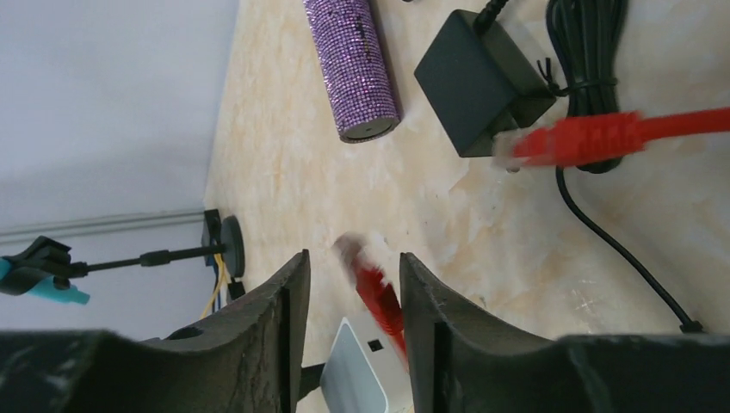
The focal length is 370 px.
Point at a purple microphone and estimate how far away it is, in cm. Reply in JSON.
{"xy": [341, 17], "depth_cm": 21.2}
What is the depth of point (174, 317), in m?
0.87
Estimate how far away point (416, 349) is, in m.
0.10
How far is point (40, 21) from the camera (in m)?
0.45
